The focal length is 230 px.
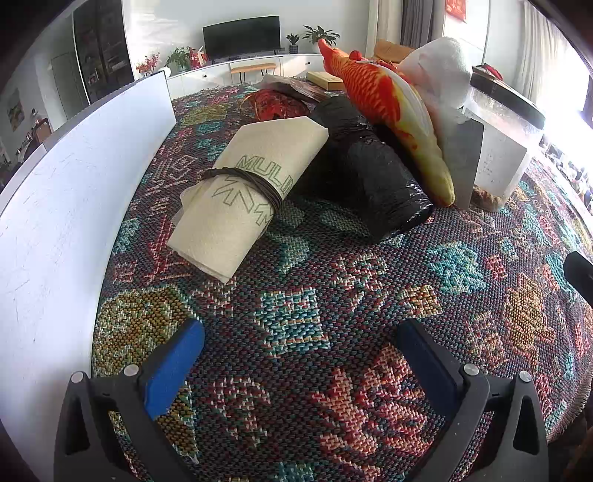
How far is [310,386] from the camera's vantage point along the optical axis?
3.75 inches

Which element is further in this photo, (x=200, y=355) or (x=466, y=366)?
(x=200, y=355)

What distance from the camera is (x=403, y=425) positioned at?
0.081 m

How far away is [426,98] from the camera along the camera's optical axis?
0.147 m

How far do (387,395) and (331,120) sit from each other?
0.555 ft

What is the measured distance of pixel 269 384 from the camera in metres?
0.096

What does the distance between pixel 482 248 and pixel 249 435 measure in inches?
8.00

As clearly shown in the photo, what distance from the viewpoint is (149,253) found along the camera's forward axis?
14.0cm

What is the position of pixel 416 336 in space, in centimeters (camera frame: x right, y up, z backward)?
(5.2, -3.7, -8.8)

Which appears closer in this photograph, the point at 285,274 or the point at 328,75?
the point at 285,274

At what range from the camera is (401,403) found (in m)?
0.087

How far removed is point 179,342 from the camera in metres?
0.084

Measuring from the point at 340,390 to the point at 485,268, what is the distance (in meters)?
0.139

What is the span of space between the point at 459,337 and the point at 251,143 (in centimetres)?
17.2

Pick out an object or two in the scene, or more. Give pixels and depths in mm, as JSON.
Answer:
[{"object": "woven bench", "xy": [254, 68], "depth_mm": 1801}, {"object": "cream cloth roll", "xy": [248, 200], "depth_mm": 108}]

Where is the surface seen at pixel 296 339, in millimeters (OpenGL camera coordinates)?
(-2, -42, -109)

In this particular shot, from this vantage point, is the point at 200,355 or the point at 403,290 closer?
the point at 200,355

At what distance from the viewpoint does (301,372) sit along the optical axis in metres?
0.100
